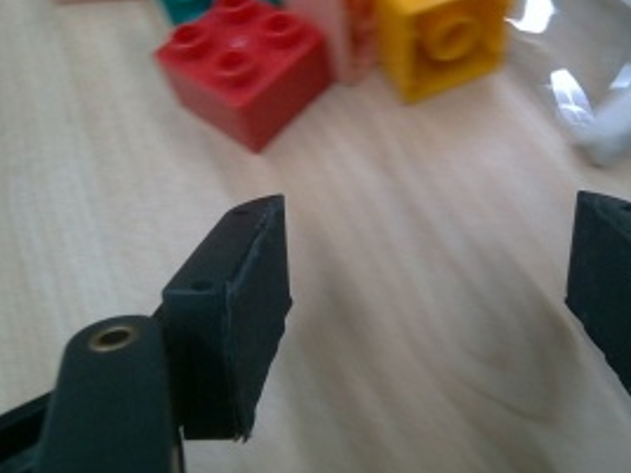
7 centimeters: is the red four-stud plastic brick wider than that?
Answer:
no
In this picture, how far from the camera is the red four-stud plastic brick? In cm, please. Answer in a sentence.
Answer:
Looking through the camera, the red four-stud plastic brick is about 12.4 centimeters away.
